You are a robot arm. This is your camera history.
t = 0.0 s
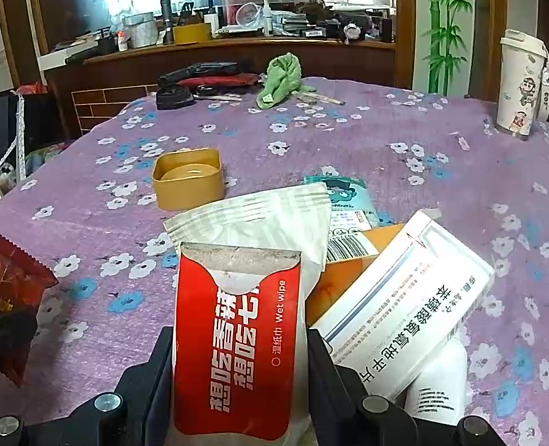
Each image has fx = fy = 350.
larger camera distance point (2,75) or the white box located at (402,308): Point (2,75).
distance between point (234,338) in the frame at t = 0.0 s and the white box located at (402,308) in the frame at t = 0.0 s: 8.5 centimetres.
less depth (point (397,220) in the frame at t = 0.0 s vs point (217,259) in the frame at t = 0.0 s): Point (217,259) in the frame at t = 0.0 s.
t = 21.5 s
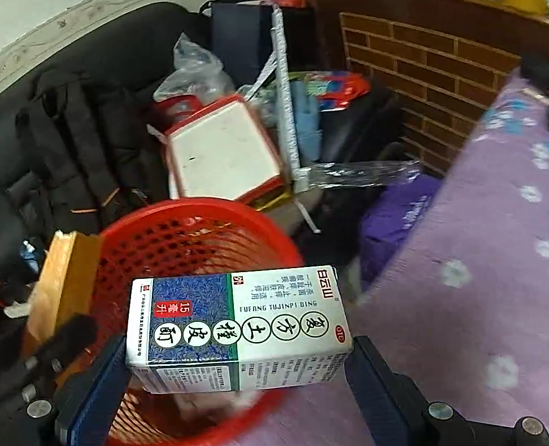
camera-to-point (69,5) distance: 86.3 centimetres.
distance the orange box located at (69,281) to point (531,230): 34.6 centimetres.
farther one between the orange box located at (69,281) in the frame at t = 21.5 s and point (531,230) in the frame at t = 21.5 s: Point (531,230) in the frame at t = 21.5 s.
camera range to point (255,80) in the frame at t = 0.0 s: 61.4 centimetres.
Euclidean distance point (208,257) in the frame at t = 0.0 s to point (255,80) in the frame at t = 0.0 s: 58.1 centimetres.
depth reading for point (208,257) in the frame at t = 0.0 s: 10.5 centimetres.
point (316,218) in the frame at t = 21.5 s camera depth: 73.7 centimetres.
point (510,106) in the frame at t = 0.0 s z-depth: 47.5 centimetres.
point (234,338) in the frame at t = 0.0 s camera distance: 9.5 centimetres.
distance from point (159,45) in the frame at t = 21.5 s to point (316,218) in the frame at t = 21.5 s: 72.6 centimetres.
